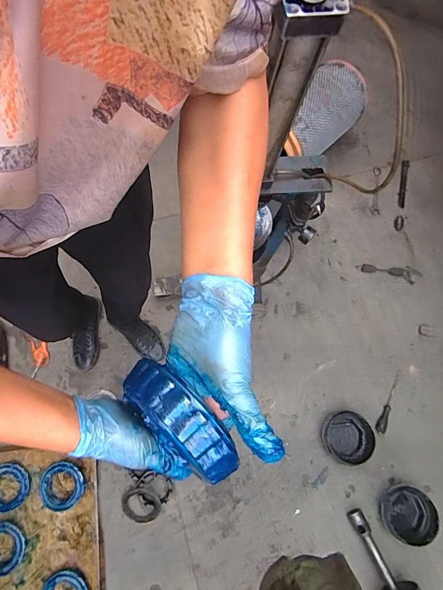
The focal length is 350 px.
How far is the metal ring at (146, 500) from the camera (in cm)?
110.4
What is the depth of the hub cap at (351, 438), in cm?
117.0
